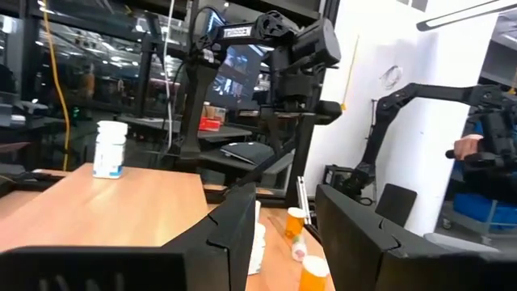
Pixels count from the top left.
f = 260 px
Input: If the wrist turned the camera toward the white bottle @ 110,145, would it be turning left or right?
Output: left
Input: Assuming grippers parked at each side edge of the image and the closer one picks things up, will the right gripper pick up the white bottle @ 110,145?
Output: no
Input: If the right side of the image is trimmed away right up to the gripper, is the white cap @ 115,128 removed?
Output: no
